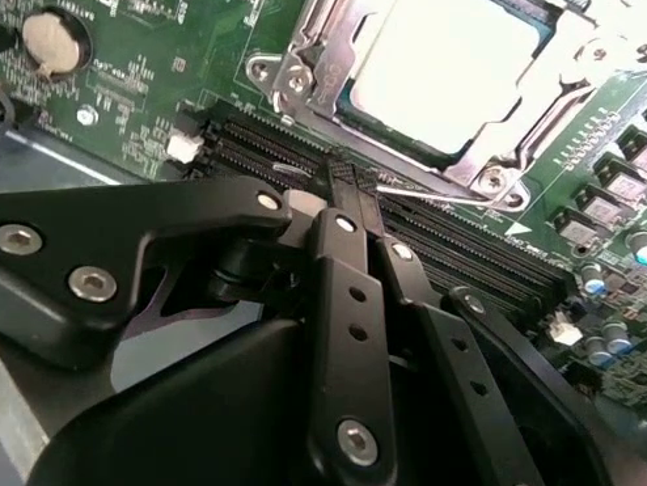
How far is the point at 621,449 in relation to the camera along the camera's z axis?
0.092 metres

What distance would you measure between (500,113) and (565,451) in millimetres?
96

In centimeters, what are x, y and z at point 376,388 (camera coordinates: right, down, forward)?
(0.7, 2.0, 7.4)

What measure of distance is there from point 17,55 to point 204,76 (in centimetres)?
7.0

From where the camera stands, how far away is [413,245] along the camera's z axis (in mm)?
193

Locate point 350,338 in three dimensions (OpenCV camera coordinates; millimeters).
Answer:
(4, 15, 81)

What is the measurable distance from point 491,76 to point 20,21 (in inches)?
6.00

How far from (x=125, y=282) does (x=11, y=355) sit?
0.017 m

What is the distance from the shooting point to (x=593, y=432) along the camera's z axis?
92 mm

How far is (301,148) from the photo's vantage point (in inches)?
6.95

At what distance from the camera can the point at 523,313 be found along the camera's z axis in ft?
0.657

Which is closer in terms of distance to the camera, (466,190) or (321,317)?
(321,317)

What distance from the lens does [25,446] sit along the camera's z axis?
0.063 meters

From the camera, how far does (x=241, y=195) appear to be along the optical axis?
0.109m

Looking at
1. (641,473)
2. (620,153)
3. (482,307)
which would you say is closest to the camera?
(641,473)

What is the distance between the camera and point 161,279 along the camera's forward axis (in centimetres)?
9.5

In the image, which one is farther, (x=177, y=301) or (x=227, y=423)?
(x=177, y=301)

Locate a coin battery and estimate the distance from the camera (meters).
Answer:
(54, 41), 0.162 meters

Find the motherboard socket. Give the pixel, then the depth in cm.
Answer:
(290,75), 15.6 cm

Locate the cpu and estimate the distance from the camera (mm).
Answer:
[447,51], 143 mm
